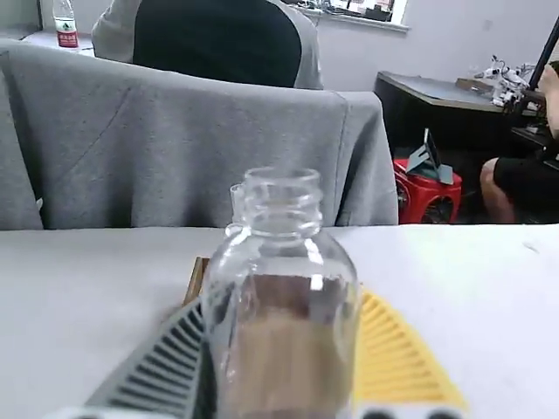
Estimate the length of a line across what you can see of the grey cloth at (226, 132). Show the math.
True span ~ 43.5 cm
Opposite edges: (29, 134), (384, 131)
Span in pixels = sqrt((384 - 29)**2 + (134 - 131)**2) = 355 px
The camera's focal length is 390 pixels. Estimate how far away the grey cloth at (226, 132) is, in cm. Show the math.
Distance from the camera = focal length * true span / span in pixels = 390 * 43.5 / 355 = 47.8 cm
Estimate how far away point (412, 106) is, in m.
2.050
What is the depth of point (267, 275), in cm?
9.2
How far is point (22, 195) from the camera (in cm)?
47.1
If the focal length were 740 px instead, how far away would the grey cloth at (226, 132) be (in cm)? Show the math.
Distance from the camera = focal length * true span / span in pixels = 740 * 43.5 / 355 = 90.7 cm
